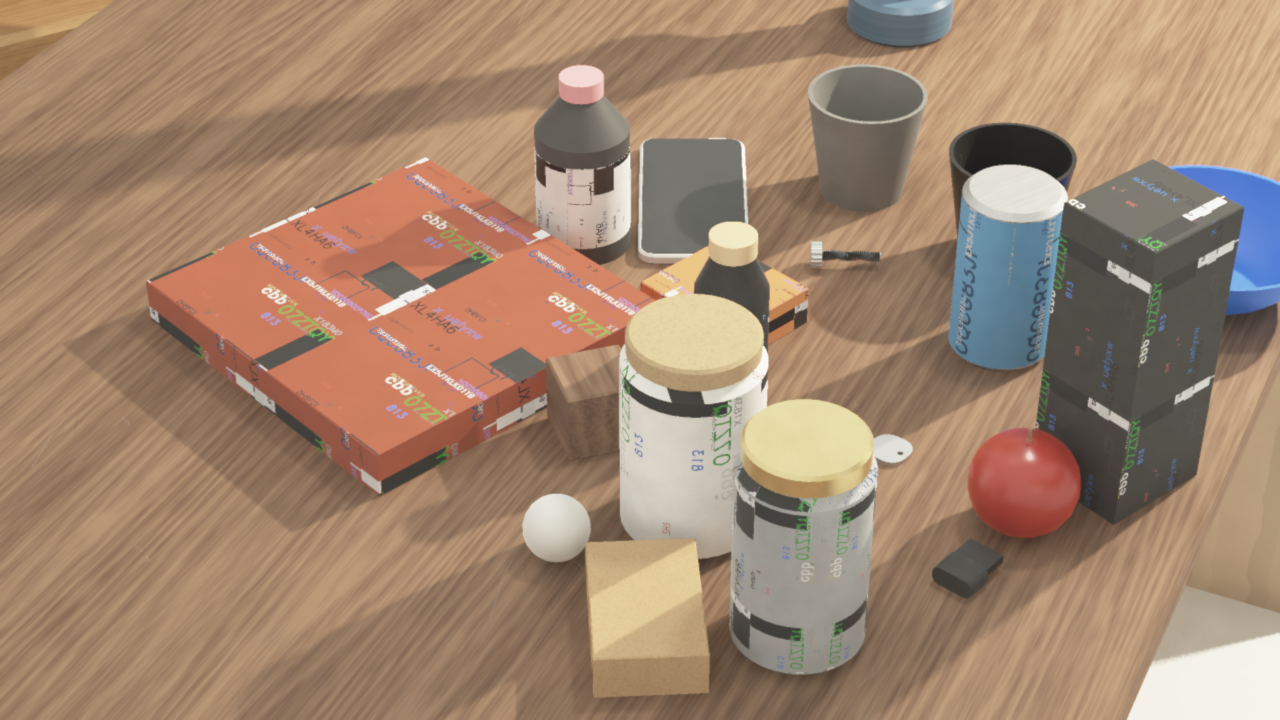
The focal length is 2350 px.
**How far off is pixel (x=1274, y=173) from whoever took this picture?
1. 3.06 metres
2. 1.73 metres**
2

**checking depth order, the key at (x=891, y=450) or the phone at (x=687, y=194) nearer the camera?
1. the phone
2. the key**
2

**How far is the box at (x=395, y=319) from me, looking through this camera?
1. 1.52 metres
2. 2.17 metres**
1

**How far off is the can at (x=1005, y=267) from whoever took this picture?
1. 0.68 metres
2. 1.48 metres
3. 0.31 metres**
2

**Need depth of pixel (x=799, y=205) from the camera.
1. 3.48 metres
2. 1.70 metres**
2

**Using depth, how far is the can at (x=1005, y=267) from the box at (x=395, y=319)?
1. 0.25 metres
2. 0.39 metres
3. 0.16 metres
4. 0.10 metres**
2

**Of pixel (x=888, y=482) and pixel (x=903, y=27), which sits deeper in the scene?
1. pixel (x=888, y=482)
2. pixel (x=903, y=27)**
2

